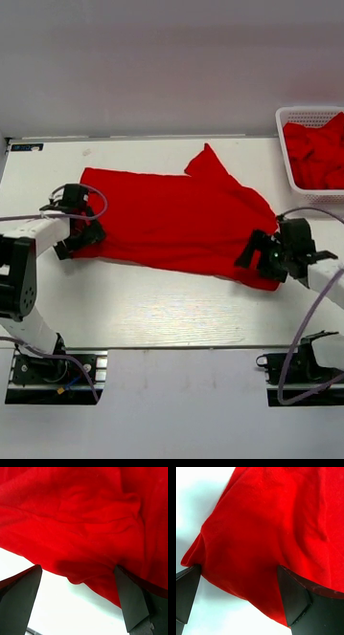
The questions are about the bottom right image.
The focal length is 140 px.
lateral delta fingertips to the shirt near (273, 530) 1.4 inches right
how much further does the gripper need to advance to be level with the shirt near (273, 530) around 0.7 inches
